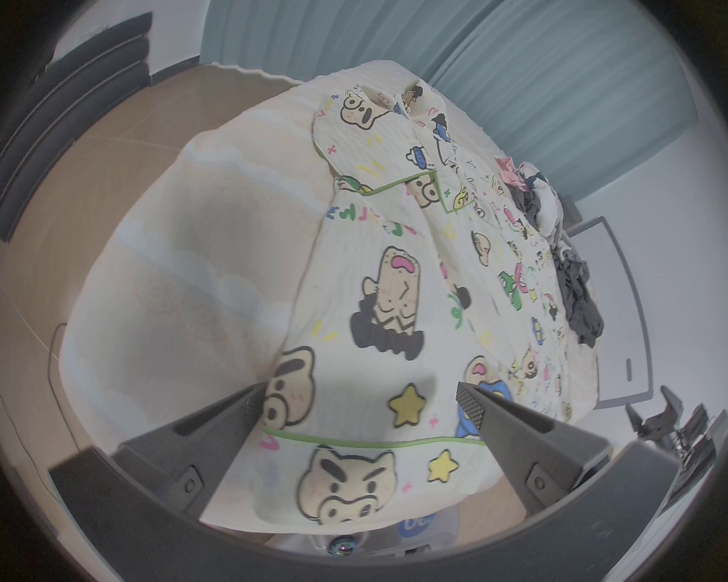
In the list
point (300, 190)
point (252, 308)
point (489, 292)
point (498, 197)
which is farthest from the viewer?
point (498, 197)

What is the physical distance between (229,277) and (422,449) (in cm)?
14.0

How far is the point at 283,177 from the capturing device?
0.11 metres

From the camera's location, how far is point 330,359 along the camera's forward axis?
0.09m

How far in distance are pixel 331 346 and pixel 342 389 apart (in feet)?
0.07

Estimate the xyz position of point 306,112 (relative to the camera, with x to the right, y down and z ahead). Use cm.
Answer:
(-5.9, -18.5, 15.6)

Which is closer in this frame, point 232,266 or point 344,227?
point 232,266

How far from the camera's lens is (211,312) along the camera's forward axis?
7.3 centimetres

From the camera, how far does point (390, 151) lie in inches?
5.08

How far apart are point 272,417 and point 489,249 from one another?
0.26 m

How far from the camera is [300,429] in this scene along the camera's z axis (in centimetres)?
7.2

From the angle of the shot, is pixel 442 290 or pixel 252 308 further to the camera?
pixel 442 290

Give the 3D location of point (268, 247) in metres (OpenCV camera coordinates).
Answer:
(-0.049, -0.022, 0.094)

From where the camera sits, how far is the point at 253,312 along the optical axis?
0.266 ft

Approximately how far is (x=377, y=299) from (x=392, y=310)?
1.1 cm

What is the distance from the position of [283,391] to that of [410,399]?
0.07 meters

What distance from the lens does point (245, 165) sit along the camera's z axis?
0.10m

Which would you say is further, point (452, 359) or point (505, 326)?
point (505, 326)

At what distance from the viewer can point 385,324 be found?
0.343 ft

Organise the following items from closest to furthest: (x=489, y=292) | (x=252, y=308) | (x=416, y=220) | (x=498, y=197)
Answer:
(x=252, y=308) < (x=416, y=220) < (x=489, y=292) < (x=498, y=197)

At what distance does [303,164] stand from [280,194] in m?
0.04

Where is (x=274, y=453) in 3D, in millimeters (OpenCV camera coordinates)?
(-38, 69, 64)

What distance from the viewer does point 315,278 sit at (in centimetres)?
9.8
